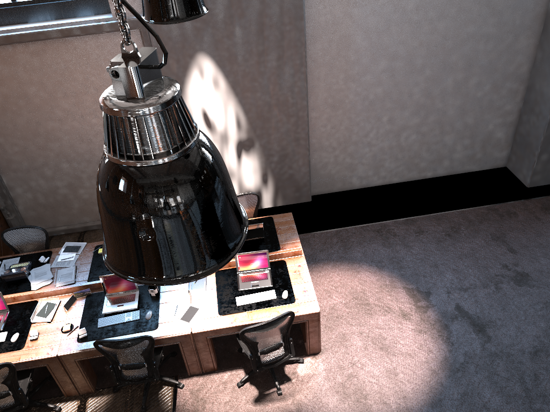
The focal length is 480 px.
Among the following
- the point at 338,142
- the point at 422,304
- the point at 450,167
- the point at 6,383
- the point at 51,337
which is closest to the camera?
the point at 6,383

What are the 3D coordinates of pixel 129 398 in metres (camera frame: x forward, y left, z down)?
(5.22, 1.60, 2.12)

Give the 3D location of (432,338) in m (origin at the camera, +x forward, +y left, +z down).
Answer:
(5.54, -1.83, 1.54)

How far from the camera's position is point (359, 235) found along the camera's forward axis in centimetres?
705

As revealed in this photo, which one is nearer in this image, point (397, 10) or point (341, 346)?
point (341, 346)

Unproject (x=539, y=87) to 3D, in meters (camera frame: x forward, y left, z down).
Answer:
(7.04, -3.91, -1.75)

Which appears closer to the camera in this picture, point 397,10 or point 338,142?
point 397,10

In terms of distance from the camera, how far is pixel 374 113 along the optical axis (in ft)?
23.6

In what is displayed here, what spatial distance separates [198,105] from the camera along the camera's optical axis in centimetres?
635

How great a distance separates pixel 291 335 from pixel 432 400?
1.69 m

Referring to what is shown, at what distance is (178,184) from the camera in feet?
3.94

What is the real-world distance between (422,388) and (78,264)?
14.1 feet

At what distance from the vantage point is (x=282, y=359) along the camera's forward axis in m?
4.97

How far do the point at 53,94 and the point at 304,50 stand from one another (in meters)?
3.35

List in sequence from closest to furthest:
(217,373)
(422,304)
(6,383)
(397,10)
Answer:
(6,383)
(217,373)
(422,304)
(397,10)

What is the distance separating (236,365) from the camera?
5.44 meters

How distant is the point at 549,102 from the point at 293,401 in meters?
5.49

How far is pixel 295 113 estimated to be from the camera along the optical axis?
6.64 meters

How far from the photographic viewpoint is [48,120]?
6505mm

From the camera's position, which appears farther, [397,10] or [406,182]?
[406,182]

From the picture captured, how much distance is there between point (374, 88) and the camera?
22.8 feet

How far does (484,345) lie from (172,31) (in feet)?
17.0

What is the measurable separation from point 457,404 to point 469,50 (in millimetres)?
4768
